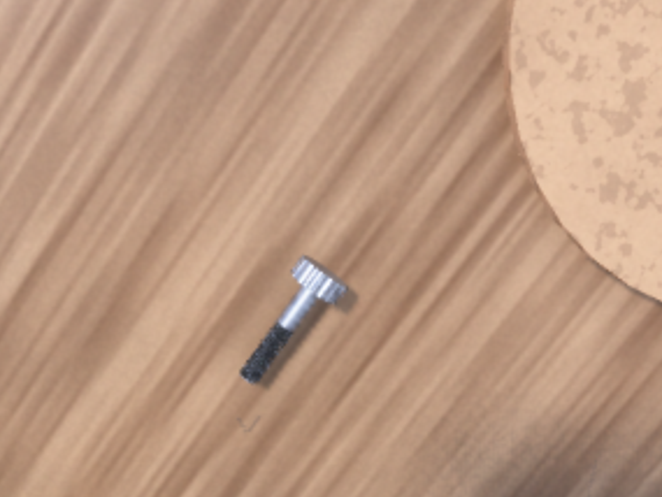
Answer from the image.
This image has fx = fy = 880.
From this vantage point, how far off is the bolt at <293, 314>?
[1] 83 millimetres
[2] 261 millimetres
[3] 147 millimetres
3
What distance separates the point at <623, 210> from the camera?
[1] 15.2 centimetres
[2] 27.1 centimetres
1
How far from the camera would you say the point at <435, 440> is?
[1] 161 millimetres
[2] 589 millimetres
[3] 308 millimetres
1
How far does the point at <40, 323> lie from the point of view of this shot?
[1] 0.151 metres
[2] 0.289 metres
1
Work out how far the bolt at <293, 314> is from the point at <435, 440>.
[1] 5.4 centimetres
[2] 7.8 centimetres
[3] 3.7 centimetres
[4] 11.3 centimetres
3
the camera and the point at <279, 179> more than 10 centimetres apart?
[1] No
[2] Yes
2
